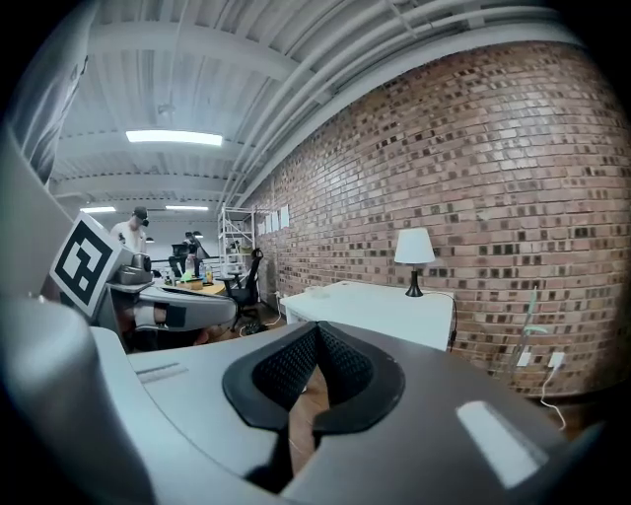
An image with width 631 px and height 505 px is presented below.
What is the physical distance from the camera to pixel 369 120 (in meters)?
0.935

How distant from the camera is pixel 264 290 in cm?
256.6

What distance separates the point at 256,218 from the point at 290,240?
1.357 m

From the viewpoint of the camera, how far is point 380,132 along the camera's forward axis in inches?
34.87

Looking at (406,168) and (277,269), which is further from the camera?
(277,269)

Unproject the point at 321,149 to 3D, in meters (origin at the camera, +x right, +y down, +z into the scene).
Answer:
(0.041, -1.015, 1.350)

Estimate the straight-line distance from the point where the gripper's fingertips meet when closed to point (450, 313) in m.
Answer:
0.664

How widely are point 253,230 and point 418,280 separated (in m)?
2.848

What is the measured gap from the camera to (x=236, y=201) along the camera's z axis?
414.2 cm

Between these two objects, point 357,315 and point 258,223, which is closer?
point 357,315

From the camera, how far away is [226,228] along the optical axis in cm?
269.6

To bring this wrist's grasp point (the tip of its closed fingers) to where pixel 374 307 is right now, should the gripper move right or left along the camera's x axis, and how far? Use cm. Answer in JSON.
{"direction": "right", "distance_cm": 26.8}

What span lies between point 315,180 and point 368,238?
0.849 meters

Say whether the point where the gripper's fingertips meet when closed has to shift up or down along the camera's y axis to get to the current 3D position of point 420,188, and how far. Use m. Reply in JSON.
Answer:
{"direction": "up", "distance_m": 0.409}

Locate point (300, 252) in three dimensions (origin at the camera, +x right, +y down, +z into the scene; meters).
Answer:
(-0.203, 0.037, 1.686)

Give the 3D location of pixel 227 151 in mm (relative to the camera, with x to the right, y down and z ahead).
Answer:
(-1525, -1639, 2002)

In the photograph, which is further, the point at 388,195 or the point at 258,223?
the point at 258,223

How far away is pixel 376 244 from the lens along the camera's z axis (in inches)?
39.18

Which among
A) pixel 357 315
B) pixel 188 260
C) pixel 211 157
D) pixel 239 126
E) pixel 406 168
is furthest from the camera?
pixel 211 157

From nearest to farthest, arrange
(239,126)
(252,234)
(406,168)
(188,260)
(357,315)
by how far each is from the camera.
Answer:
(357,315)
(406,168)
(188,260)
(239,126)
(252,234)

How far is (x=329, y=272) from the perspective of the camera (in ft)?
4.398

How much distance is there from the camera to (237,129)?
1.807 meters

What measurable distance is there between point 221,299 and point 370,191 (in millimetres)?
1096

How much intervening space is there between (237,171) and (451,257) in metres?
3.258

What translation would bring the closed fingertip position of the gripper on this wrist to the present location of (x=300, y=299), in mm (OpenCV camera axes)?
(-95, 238, 716)

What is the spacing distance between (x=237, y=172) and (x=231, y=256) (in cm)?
167.9

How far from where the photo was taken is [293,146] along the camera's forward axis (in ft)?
5.693
